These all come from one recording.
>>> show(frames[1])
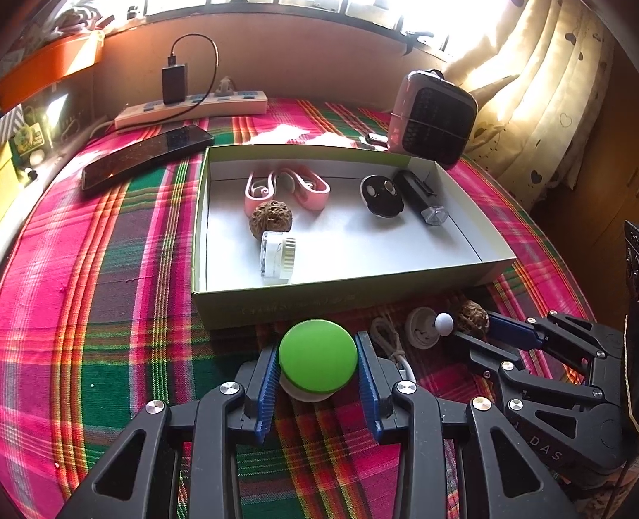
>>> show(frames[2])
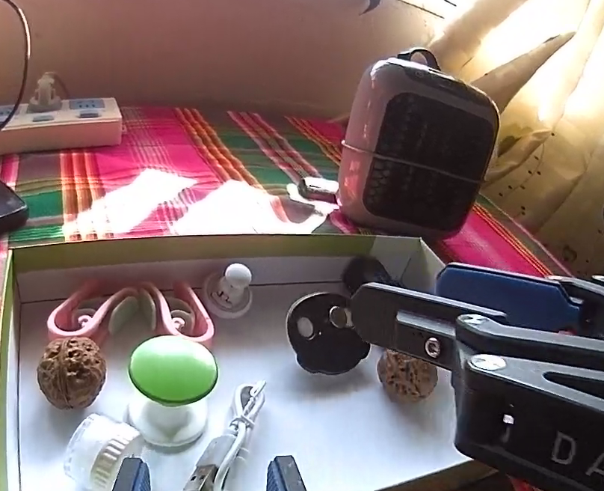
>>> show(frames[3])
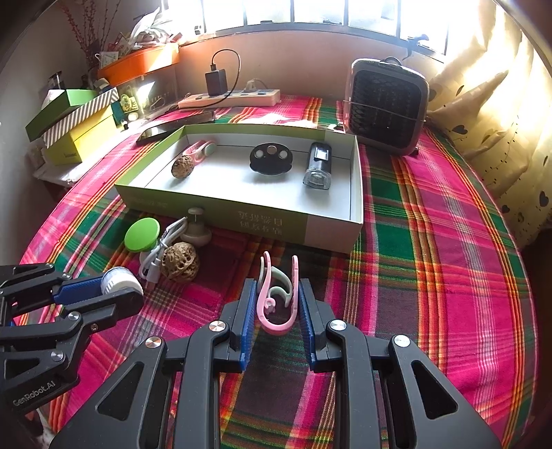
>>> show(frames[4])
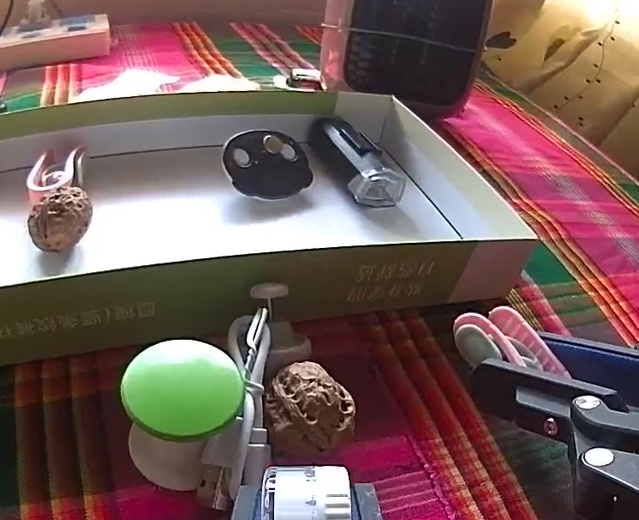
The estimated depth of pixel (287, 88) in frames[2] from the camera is 58cm.
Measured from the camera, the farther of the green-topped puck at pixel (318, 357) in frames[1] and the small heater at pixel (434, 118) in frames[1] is the small heater.
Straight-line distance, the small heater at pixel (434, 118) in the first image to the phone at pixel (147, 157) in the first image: 34cm.
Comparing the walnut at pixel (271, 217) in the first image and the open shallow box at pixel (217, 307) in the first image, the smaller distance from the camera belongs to the open shallow box.
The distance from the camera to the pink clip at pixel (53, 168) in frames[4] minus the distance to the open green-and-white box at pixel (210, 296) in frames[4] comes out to 6cm.
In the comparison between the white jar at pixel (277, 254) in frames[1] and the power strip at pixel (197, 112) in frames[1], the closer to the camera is the white jar.
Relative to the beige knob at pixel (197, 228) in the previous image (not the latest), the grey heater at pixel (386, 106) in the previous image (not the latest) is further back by 6cm.
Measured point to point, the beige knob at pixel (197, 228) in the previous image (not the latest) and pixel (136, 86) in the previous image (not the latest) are 59cm apart.
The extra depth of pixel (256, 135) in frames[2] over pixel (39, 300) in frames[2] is 28cm.
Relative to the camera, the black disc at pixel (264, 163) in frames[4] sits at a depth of 26cm.
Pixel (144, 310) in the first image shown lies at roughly 12cm from the camera.
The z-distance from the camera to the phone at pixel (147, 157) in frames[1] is 21cm.
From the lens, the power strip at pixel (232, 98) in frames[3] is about 41cm away.
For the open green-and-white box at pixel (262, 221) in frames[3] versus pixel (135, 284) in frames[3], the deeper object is the open green-and-white box at pixel (262, 221) in frames[3].
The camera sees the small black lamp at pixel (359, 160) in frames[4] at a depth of 27cm.
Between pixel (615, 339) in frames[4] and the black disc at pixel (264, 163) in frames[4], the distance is 20cm.
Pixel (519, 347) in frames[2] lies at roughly 9cm from the camera.
